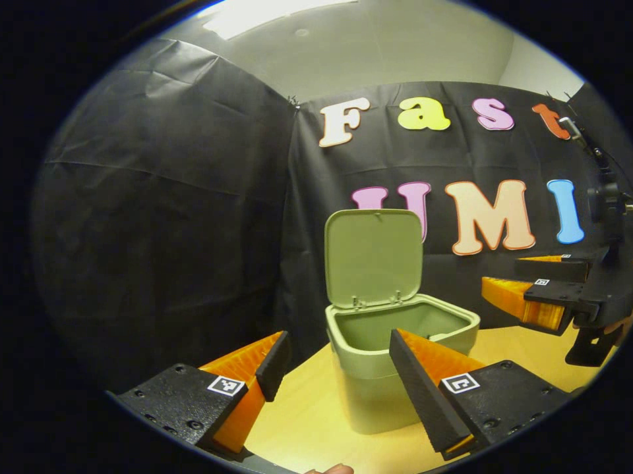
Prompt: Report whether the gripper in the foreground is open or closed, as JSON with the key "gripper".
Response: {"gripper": "open"}

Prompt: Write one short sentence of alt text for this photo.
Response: A robot gripper faces a green bin with its lid raised, in front of a black backdrop with colorful letters.

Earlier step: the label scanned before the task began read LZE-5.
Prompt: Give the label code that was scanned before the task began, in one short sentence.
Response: The label scanned before the task began read LZE-5.

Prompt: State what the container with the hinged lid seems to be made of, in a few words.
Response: Smooth, opaque plastic

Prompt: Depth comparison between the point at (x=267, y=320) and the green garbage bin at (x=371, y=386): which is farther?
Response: the point at (x=267, y=320)

